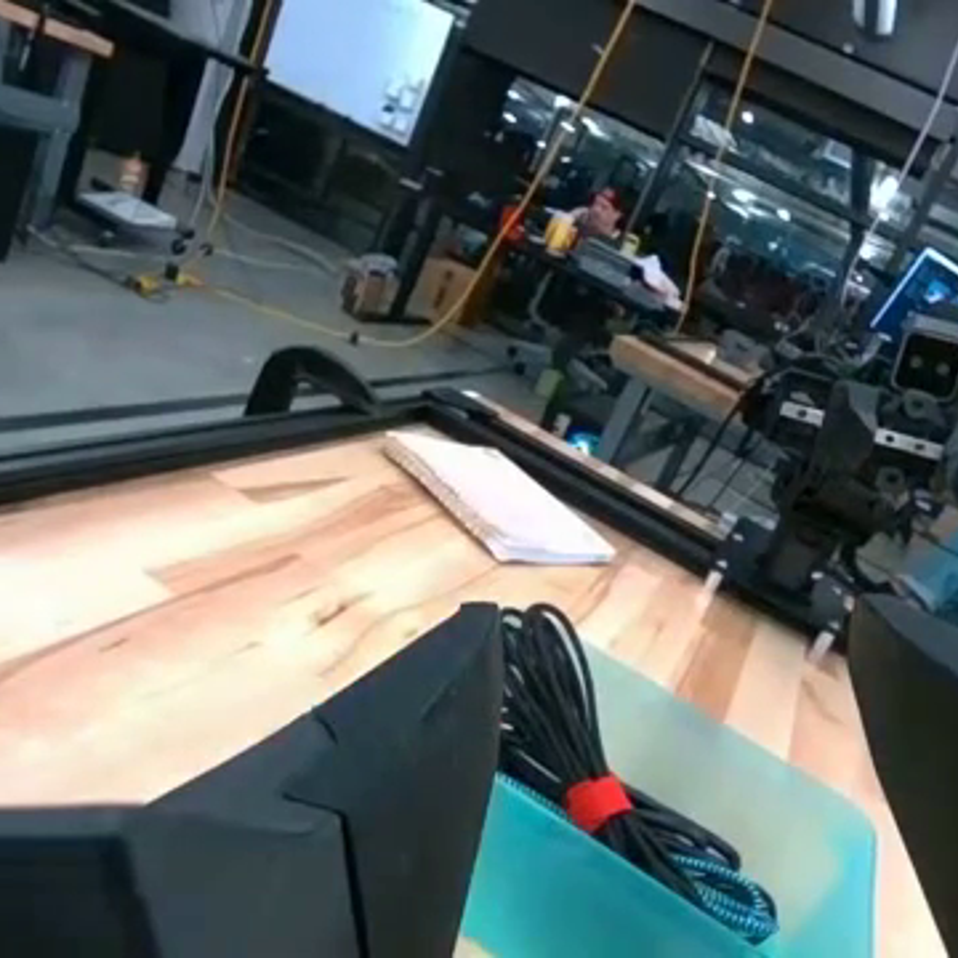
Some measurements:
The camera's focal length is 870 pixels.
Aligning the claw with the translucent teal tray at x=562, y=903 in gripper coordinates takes 2cm left and 17cm down.
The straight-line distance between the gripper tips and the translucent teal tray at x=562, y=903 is 21cm.
